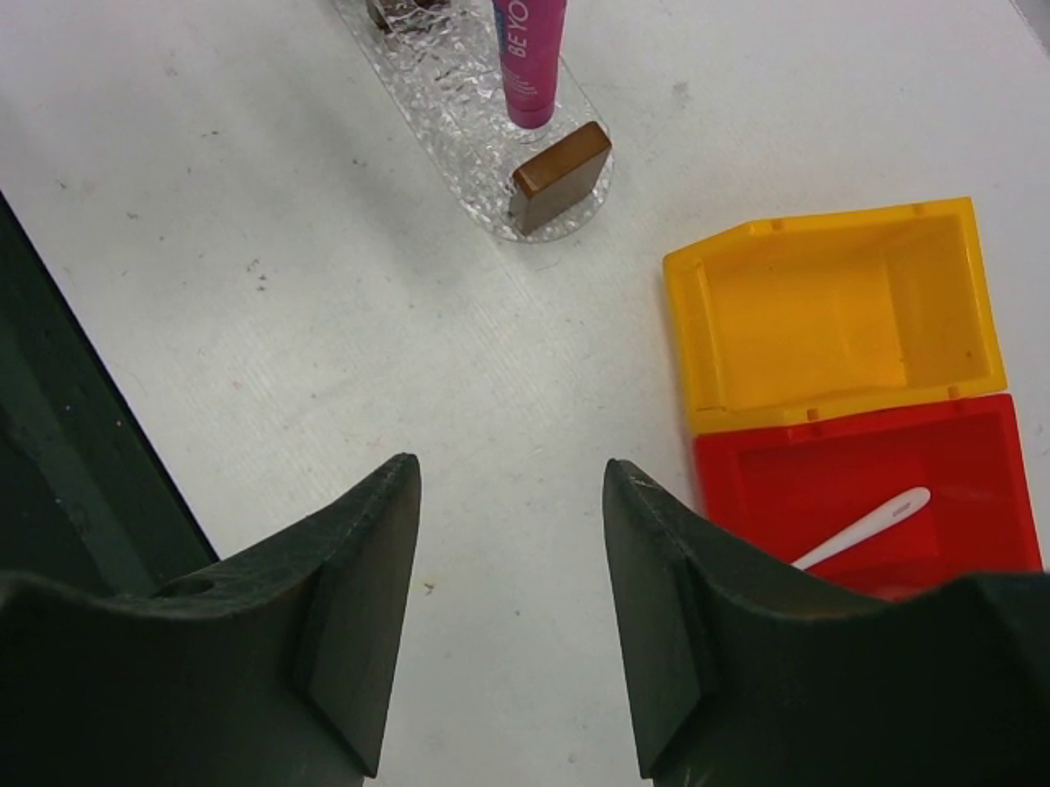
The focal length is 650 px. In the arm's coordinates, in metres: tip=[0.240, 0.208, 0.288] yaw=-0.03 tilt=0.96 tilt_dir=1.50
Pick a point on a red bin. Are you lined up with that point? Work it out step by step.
Red bin: at (771, 476)
Spot straight below the gripper: (490, 457)
Gap right in the image: about 0.190 m
Gap up in the image: about -0.012 m
Image right, in the arm's axes = (cos(yaw), sin(yaw)) = (cos(-0.03), sin(-0.03)) = (1.000, -0.030)
Image up, in the arm's axes = (-sin(yaw), cos(yaw)) = (0.030, 1.000)
Move = gap right * image right + gap up * image up = 0.190 * (1.000, -0.030) + (-0.012) * (0.030, 1.000) = (0.190, -0.018) m
New position = tip + move = (0.240, 0.208) + (0.190, -0.018) = (0.430, 0.190) m
Length of the move = sqrt(0.190^2 + (-0.018)^2) = 0.191 m
Lined up (within 0.02 m)? 0.191 >= 0.02, so no
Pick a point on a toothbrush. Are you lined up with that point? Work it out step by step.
Toothbrush: at (862, 528)
Spot straight below the gripper: (490, 457)
Gap right in the image: about 0.240 m
Gap up in the image: about -0.046 m
Image right, in the arm's axes = (cos(yaw), sin(yaw)) = (cos(-0.03), sin(-0.03)) = (1.000, -0.030)
Image up, in the arm's axes = (-sin(yaw), cos(yaw)) = (0.030, 1.000)
Move = gap right * image right + gap up * image up = 0.240 * (1.000, -0.030) + (-0.046) * (0.030, 1.000) = (0.239, -0.053) m
New position = tip + move = (0.240, 0.208) + (0.239, -0.053) = (0.479, 0.155) m
Length of the move = sqrt(0.239^2 + (-0.053)^2) = 0.245 m
Lined up (within 0.02 m)? 0.245 >= 0.02, so no
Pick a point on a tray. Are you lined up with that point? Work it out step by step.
Tray: at (456, 133)
Spot straight below the gripper: (490, 457)
Gap right in the image: about -0.026 m
Gap up in the image: about 0.223 m
Image right, in the arm's axes = (cos(yaw), sin(yaw)) = (cos(-0.03), sin(-0.03)) = (1.000, -0.030)
Image up, in the arm's axes = (-sin(yaw), cos(yaw)) = (0.030, 1.000)
Move = gap right * image right + gap up * image up = -0.026 * (1.000, -0.030) + 0.223 * (0.030, 1.000) = (-0.019, 0.224) m
New position = tip + move = (0.240, 0.208) + (-0.019, 0.224) = (0.221, 0.432) m
Length of the move = sqrt((-0.019)^2 + 0.224^2) = 0.225 m
Lined up (within 0.02 m)? 0.225 >= 0.02, so no
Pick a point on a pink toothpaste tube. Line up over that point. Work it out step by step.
Pink toothpaste tube: at (529, 50)
Spot straight below the gripper: (490, 457)
Gap right in the image: about 0.014 m
Gap up in the image: about 0.196 m
Image right, in the arm's axes = (cos(yaw), sin(yaw)) = (cos(-0.03), sin(-0.03)) = (1.000, -0.030)
Image up, in the arm's axes = (-sin(yaw), cos(yaw)) = (0.030, 1.000)
Move = gap right * image right + gap up * image up = 0.014 * (1.000, -0.030) + 0.196 * (0.030, 1.000) = (0.020, 0.196) m
New position = tip + move = (0.240, 0.208) + (0.020, 0.196) = (0.260, 0.404) m
Length of the move = sqrt(0.020^2 + 0.196^2) = 0.197 m
Lined up before moving (within 0.02 m)? 0.197 >= 0.02, so no
